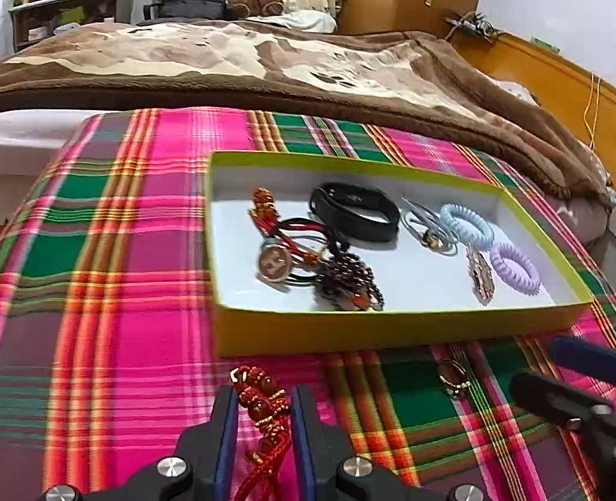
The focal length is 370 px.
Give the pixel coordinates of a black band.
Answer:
(356,212)

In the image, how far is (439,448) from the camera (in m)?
0.149

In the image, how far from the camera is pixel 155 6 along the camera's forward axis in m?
1.888

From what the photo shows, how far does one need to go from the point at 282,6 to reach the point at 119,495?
2.689 meters

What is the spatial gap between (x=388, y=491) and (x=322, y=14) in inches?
106.48

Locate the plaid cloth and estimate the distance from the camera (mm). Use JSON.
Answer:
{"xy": [126, 272], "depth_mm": 187}

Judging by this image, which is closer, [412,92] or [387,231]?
[387,231]

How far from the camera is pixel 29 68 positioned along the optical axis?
1.676 feet

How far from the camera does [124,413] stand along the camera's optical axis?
0.416 ft

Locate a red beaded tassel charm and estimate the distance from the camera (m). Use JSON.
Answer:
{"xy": [264, 454], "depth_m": 0.108}

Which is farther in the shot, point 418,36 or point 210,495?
point 418,36

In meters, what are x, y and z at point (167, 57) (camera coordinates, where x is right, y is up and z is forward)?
(-0.339, 0.510, 0.806)

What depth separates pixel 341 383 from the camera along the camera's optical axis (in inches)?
6.50

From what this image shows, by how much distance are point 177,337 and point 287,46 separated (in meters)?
1.400

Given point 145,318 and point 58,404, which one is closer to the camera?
point 58,404

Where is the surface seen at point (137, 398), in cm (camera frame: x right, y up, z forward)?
(-7.1, -6.2, 13.4)

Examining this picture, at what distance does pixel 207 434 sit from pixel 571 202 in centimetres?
95.7

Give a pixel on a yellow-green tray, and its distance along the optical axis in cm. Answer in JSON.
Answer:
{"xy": [387, 328], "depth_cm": 16.9}

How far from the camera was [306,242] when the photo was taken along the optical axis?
0.237 meters

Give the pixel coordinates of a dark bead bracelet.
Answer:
[346, 291]

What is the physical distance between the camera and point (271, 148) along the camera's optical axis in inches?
13.45

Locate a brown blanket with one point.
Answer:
(239, 64)

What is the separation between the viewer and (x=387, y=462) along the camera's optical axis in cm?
13.8
